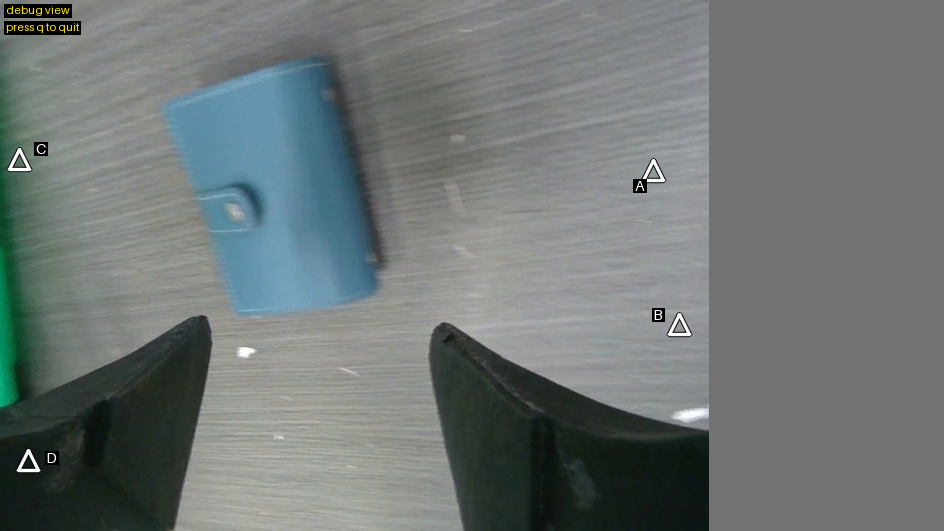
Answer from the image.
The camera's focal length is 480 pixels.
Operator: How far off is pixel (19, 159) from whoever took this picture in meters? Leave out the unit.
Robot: 0.279
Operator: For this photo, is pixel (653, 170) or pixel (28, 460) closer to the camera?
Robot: pixel (28, 460)
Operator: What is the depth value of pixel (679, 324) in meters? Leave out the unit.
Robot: 0.209
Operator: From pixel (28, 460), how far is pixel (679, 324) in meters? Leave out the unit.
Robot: 0.235
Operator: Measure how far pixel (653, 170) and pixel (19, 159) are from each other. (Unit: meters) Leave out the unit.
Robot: 0.333
